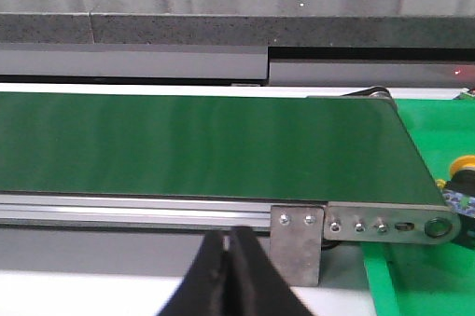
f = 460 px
<question>Compute the position of the metal bracket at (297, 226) relative to the camera in millimeters. Axis convention: x right, y down, z forward.</question>
<answer>(42, 56, 294)</answer>
